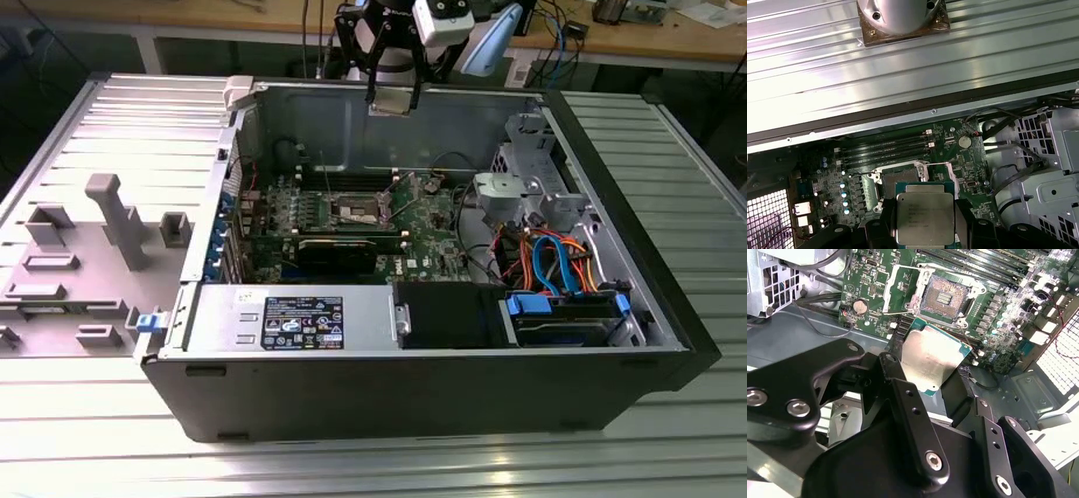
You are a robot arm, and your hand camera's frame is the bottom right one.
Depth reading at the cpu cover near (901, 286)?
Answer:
0.289 m
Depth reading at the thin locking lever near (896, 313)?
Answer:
0.307 m
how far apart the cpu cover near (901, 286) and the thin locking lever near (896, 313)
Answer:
0.038 m
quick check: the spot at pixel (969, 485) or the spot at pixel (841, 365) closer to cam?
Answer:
The spot at pixel (969, 485)
